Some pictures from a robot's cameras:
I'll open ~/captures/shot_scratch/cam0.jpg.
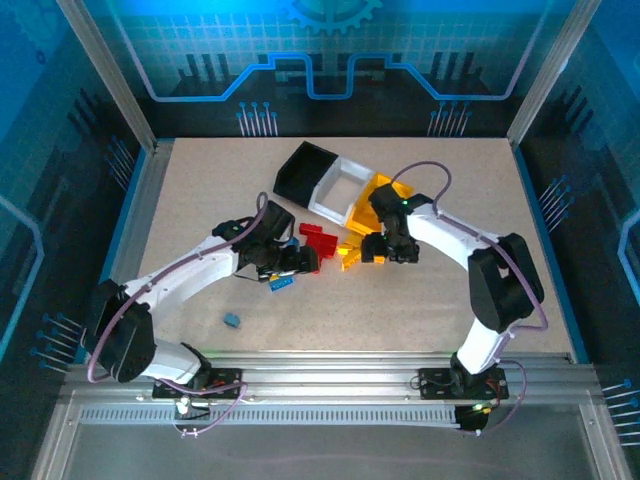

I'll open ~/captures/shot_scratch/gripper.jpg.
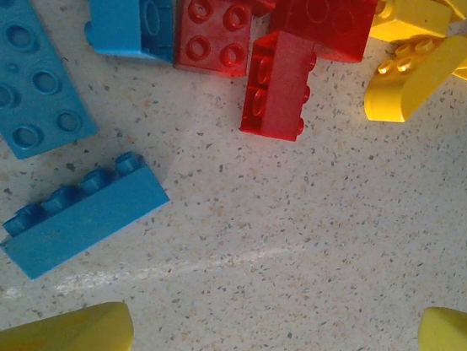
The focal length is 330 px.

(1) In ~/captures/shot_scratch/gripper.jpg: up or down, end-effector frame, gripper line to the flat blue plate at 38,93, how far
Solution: It's 53 mm up.
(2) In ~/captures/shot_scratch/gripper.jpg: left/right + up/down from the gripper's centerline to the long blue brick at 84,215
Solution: 77 mm to the left and 8 mm up, roughly.
